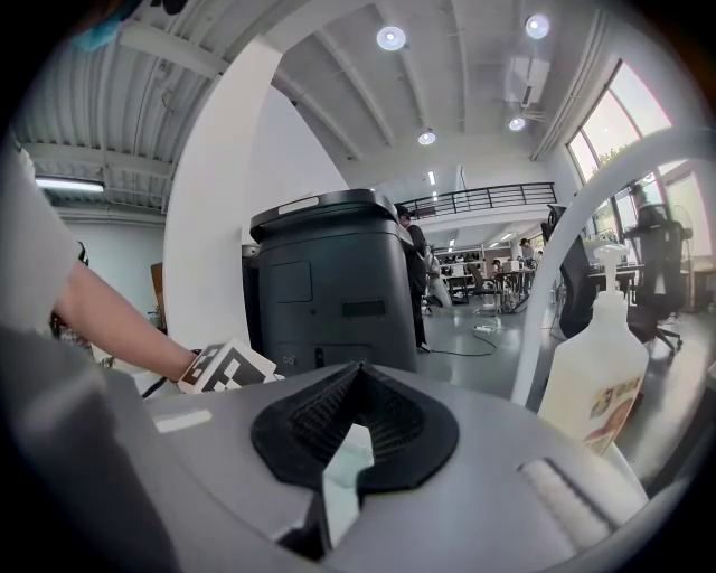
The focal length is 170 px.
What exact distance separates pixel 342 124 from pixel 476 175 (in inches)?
172.27

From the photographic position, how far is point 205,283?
0.380 m

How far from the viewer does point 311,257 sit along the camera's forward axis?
482 millimetres

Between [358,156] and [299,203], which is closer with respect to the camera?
[299,203]

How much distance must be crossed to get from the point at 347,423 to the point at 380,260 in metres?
0.411

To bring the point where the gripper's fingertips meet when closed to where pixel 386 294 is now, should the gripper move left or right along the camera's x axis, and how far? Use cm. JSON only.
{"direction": "right", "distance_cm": 7.6}

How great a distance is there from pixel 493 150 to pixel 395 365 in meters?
6.449

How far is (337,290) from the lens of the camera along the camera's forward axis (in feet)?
1.529

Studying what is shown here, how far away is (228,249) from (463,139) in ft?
20.865

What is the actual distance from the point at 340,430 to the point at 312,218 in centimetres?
48.0

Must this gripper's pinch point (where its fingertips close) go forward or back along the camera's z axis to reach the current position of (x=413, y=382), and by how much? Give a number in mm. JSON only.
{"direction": "back", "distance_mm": 28}

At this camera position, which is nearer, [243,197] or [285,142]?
[243,197]

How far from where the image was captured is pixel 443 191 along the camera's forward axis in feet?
17.207

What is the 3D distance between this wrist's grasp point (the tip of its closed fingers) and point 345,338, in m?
0.372

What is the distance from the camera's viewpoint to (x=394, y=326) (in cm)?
45.7

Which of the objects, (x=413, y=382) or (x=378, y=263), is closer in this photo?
(x=413, y=382)

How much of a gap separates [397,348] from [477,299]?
454.4 cm

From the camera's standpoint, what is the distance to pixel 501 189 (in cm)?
402.5

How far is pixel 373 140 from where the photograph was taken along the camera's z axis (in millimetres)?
4493

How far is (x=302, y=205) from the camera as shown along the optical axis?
423 mm

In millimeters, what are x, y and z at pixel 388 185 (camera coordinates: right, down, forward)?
(971, -3409, 5540)

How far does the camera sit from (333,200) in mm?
411

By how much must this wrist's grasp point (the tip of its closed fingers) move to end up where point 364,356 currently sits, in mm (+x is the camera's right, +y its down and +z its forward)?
(14, 163, 346)

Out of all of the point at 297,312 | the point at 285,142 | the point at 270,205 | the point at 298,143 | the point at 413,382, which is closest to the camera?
the point at 413,382

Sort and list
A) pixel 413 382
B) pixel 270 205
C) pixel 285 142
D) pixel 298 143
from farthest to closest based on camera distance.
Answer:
pixel 298 143 > pixel 285 142 > pixel 270 205 > pixel 413 382

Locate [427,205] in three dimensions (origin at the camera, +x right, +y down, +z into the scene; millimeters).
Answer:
(2274, -2574, 5297)

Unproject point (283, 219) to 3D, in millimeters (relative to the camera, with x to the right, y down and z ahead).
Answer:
(-231, -179, 458)
